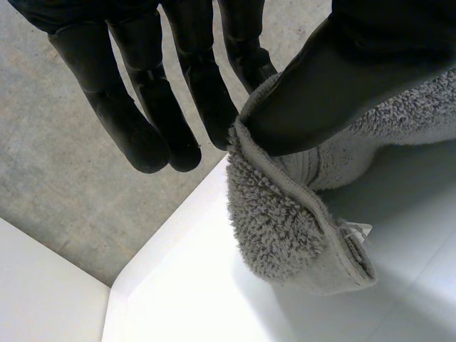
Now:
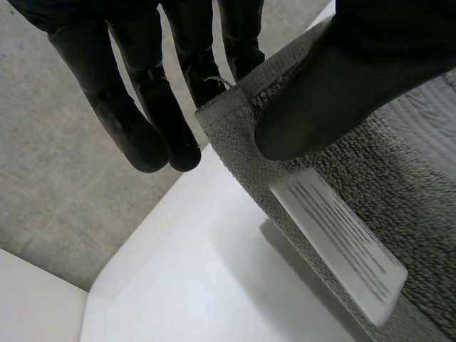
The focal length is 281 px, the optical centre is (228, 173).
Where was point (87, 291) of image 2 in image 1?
[109, 287]
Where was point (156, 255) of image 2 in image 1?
[168, 256]
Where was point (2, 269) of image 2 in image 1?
[48, 263]
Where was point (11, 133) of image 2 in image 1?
[60, 156]
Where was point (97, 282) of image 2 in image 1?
[118, 279]
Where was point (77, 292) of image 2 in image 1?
[101, 287]
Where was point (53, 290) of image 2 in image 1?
[84, 283]
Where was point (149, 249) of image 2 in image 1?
[163, 251]
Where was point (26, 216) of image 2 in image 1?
[65, 222]
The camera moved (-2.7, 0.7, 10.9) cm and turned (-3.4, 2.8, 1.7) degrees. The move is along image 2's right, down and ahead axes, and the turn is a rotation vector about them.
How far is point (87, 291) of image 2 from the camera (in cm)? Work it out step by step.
Same point in image 1: (109, 287)
Lens distortion: small
Corrected for the turn = (109, 287) rotated by (3.4, -2.8, -1.7) degrees = (99, 274)
Parallax in y = 274 - 291 = -17 px
Pixels from centre = 274 - 173 = 101 px
Depth = (focal length · move down - pixels from centre · move ahead) / parallax = (281 · 0.7 - 101 · 10.9) / (-17) = (196.7 - 1100.9) / (-17) = -904.2 / (-17) = 53.2 cm
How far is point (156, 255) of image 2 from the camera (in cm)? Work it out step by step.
Same point in image 1: (168, 256)
Lens distortion: small
Corrected for the turn = (168, 256) rotated by (3.4, -2.8, -1.7) degrees = (157, 241)
Parallax in y = 241 - 255 = -14 px
Pixels from centre = 241 - 173 = 68 px
Depth = (focal length · move down - pixels from centre · move ahead) / parallax = (281 · 0.7 - 68 · 10.9) / (-14) = (196.7 - 741.2) / (-14) = -544.5 / (-14) = 38.9 cm
